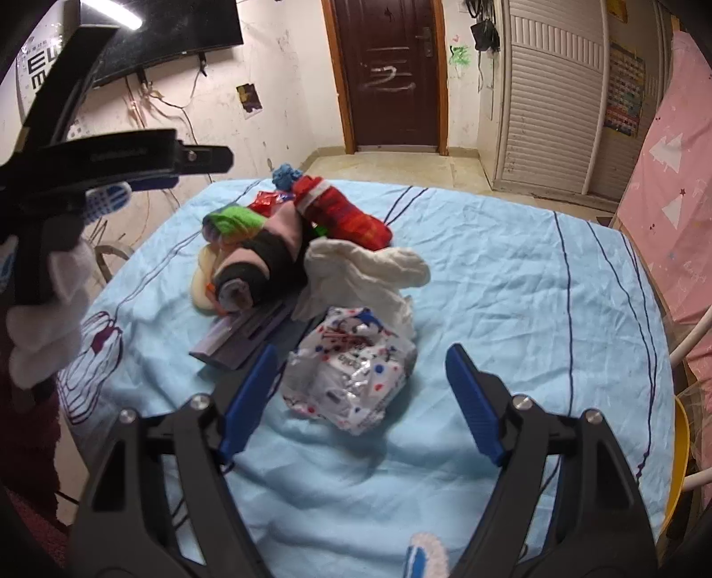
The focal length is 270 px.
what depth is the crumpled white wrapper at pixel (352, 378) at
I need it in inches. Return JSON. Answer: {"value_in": 4.6}
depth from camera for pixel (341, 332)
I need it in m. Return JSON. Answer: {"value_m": 0.132}
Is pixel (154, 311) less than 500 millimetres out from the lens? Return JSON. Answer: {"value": true}
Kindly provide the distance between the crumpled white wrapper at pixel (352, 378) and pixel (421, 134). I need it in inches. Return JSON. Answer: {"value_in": 95.9}
